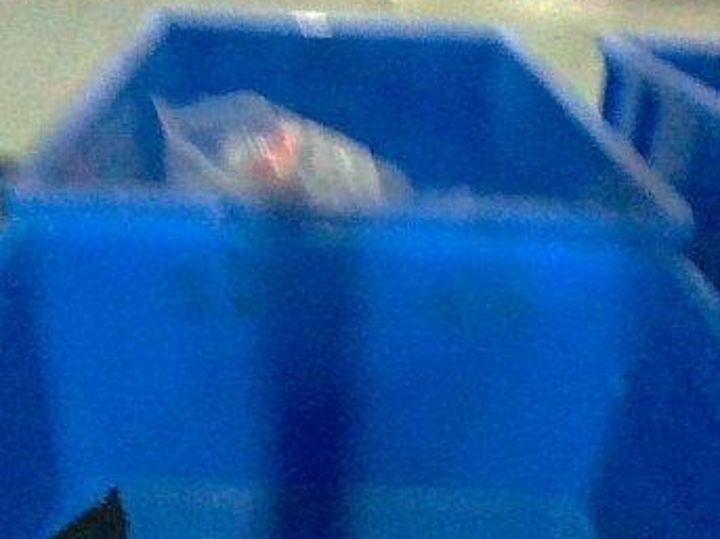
<question>What distance separates the spot at (303,403) from the spot at (611,422) in cm? Answer in JSON.</question>
<answer>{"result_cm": 16.1}</answer>
<question>How far off is the spot at (551,510) from whoever took this picture in cm? Answer in JSON.</question>
<answer>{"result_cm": 45.8}</answer>
<question>How far off is the spot at (261,261) from the spot at (469,284) in cm? Answer in JSON.</question>
<answer>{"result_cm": 10.1}</answer>
<question>Tell me the distance between the camera and the spot at (469,284). In cm, please. Answer in JSON.</question>
<answer>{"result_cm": 41.1}</answer>
